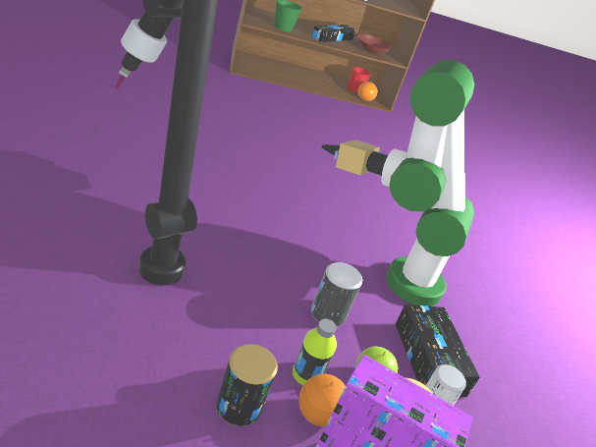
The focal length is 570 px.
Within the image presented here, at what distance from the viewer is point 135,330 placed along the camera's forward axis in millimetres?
994

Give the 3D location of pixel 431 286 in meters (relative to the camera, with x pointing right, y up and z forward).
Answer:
(0.297, -0.140, 1.254)

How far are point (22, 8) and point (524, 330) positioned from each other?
1.868 metres

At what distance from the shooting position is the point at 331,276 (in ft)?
3.509

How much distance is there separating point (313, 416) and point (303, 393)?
0.123 ft

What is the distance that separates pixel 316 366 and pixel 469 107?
5.823 feet

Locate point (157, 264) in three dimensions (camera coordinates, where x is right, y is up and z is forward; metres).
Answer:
(-0.261, -0.077, 1.082)

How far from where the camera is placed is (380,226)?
4.790 ft

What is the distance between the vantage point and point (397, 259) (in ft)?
4.266

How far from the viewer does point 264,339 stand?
3.453 feet

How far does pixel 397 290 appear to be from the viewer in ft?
4.083

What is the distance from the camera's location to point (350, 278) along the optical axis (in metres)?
1.080

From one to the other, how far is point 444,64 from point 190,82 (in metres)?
0.483

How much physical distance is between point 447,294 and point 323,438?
61.8 cm

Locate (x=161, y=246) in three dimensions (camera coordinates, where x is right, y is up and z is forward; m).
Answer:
(-0.248, -0.041, 1.056)

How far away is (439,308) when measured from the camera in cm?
116.1

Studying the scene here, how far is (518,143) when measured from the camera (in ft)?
7.277
